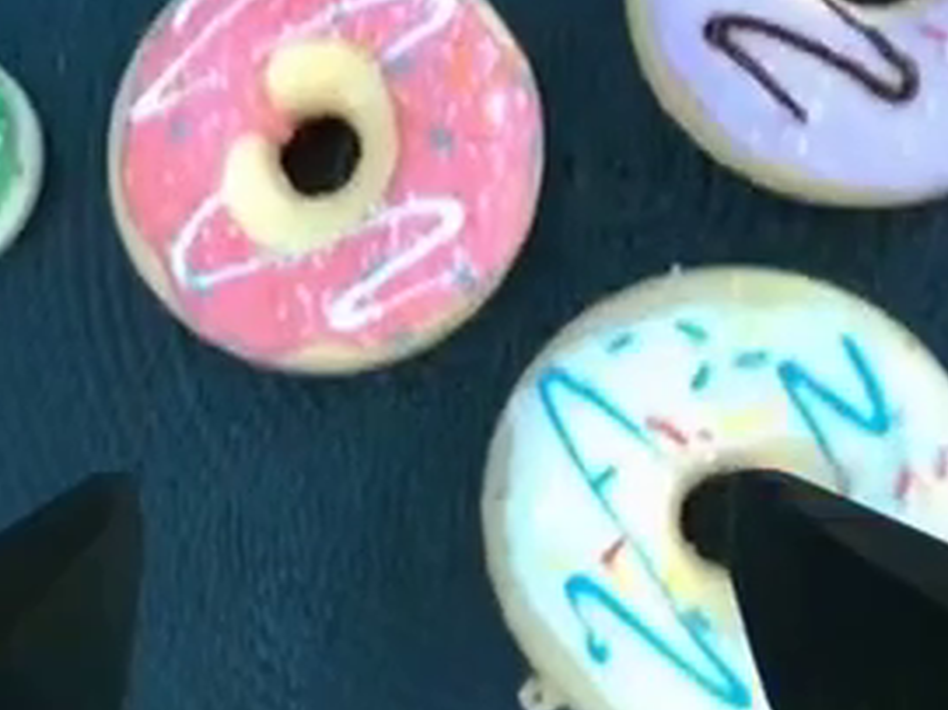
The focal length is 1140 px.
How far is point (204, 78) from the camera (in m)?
0.21
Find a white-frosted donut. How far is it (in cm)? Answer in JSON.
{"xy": [736, 365], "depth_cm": 17.7}
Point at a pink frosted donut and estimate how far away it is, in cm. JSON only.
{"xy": [327, 26], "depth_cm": 20.2}
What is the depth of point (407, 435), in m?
0.22
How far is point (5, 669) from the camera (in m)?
0.07
